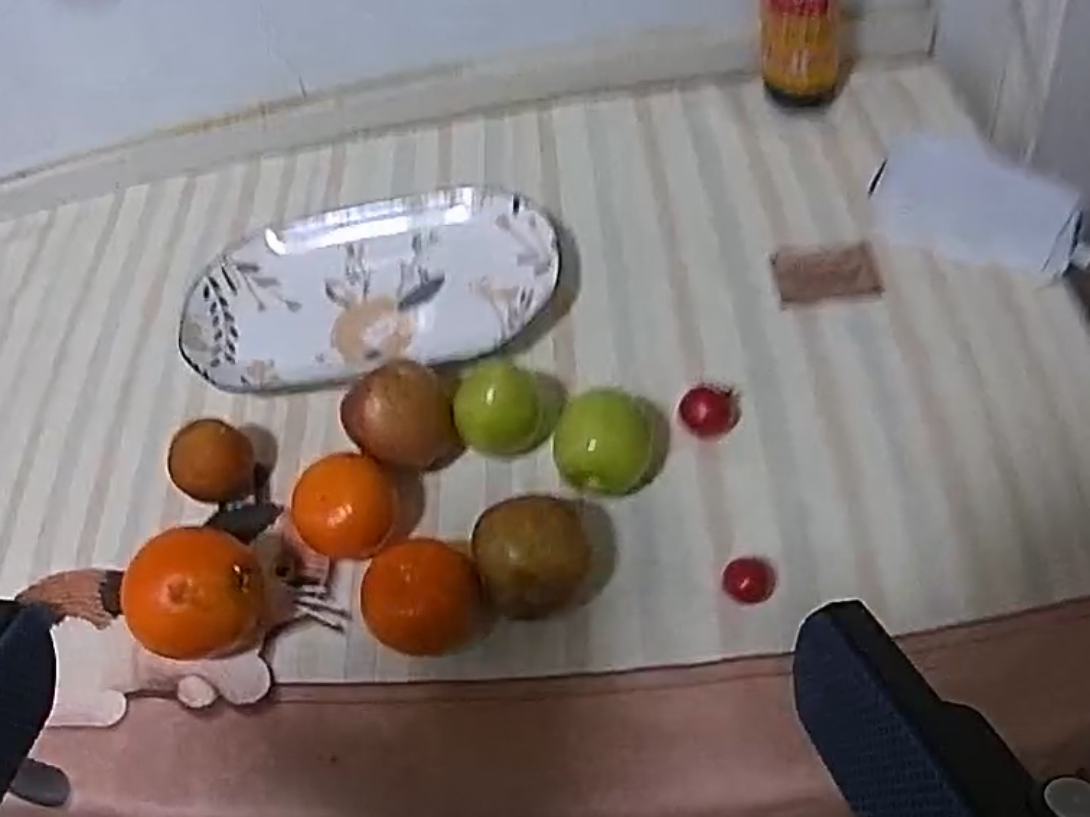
The sauce bottle lies at roughly 606mm from the camera.
Measured across, the brownish fruit @ (529, 546) comes to 57mm.
The z-distance from the camera to the brownish fruit @ (529, 546) is 431mm.
The actual distance between the tangerine @ (193, 592) and the sauce bottle @ (802, 59) is close to 559mm.
